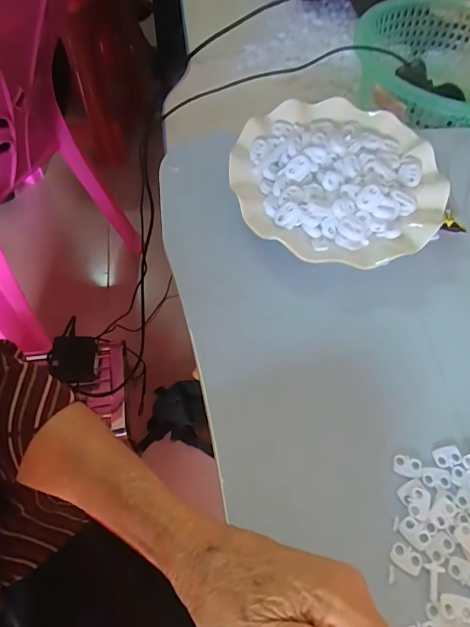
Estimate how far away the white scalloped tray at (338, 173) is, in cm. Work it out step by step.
Edges: (229, 183), (449, 183)
Actual size ≈ 19.1 cm
Size in pixels = 449 − 229 = 220 px
Focal length ≈ 430 px
Depth = focal length × actual size / size in pixels = 430 × 19.1 / 220 = 37.3 cm
